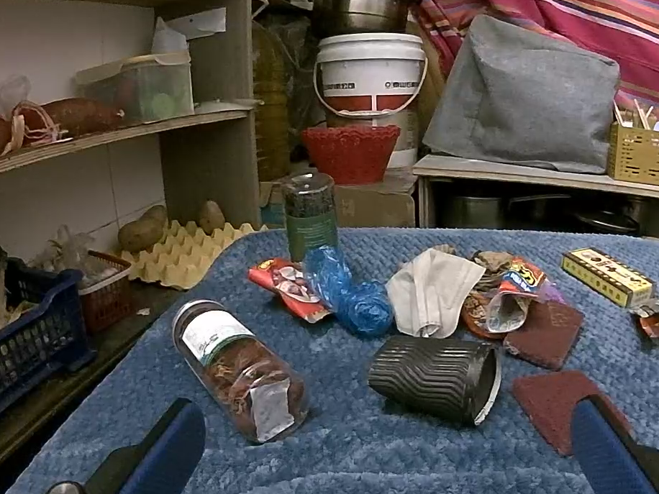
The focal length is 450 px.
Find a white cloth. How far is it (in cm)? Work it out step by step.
Pixel: (434, 288)
Edges: (392, 274), (461, 308)
Size in the image = sqrt((461 - 392)^2 + (308 - 274)^2) = 77 px
Actual size ≈ 7.5 cm
Distance from the camera = focal length * actual size / size in the image = 450 * 7.5 / 77 = 43.8 cm
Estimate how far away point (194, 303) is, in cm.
36.2
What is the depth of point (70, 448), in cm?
25.0
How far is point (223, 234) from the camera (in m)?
0.920
